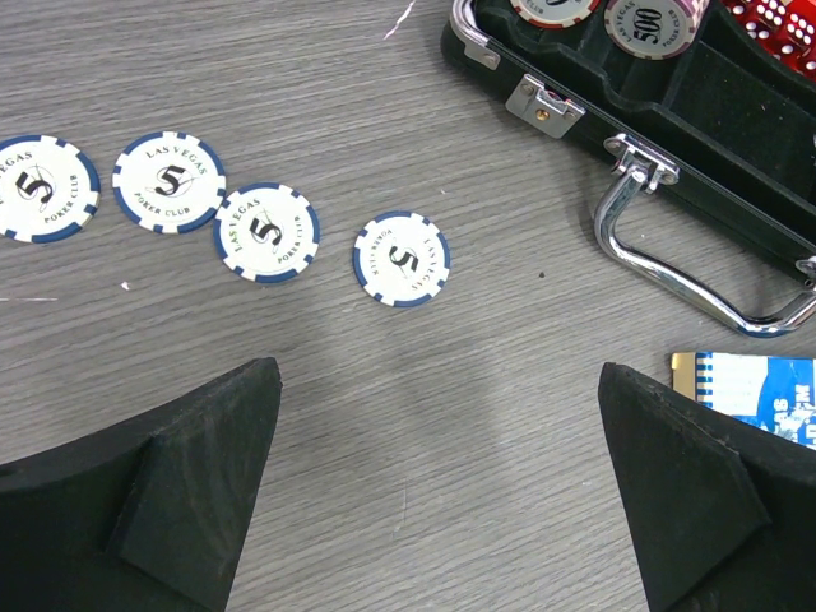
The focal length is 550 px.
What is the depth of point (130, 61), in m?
0.212
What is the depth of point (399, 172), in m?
0.233
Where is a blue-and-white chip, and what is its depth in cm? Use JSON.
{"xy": [36, 177], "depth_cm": 19.8}
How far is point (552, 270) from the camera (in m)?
0.245
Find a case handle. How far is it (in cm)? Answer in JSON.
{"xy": [644, 168], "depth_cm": 22.8}
